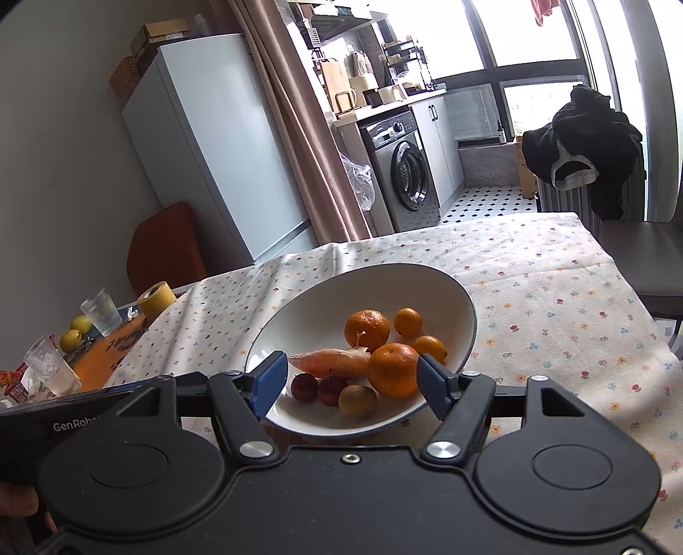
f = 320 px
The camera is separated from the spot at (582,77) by 1.52 meters.
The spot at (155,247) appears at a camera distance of 1.10 meters.
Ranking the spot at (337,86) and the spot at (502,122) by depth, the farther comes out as the spot at (502,122).
